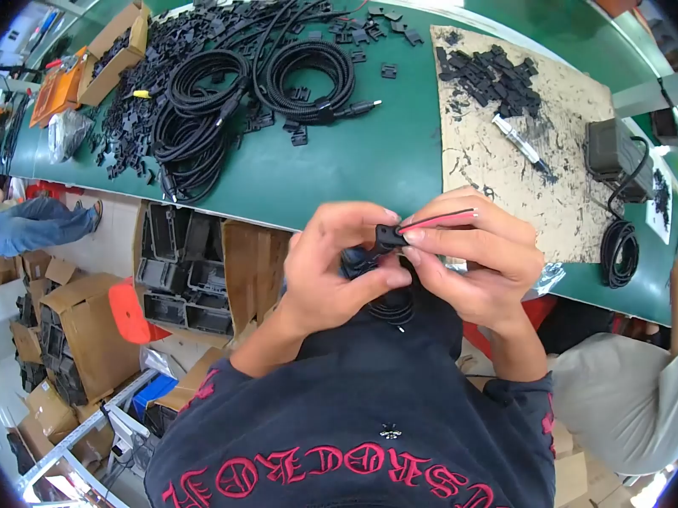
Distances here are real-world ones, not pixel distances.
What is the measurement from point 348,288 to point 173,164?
35.9cm

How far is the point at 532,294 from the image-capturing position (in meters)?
0.32

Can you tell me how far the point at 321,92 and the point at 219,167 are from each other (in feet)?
0.60

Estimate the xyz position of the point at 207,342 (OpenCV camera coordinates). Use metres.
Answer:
(-0.787, 0.530, 1.355)

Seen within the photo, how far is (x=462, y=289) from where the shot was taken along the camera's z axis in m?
0.16

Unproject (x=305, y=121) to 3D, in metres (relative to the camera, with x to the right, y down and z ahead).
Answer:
(-0.045, -0.175, 0.311)

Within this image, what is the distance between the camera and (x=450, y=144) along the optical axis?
0.30m

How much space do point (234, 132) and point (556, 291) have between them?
0.56m

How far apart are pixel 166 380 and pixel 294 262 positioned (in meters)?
2.02

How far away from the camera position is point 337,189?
0.33 meters

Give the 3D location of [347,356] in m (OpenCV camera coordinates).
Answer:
(0.014, 0.158, 0.383)

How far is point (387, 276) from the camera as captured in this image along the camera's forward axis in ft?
0.54

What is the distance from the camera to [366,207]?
160mm

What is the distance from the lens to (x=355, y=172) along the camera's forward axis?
32.7 centimetres

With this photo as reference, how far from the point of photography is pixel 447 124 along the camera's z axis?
0.987 feet

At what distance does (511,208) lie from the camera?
30.7 centimetres
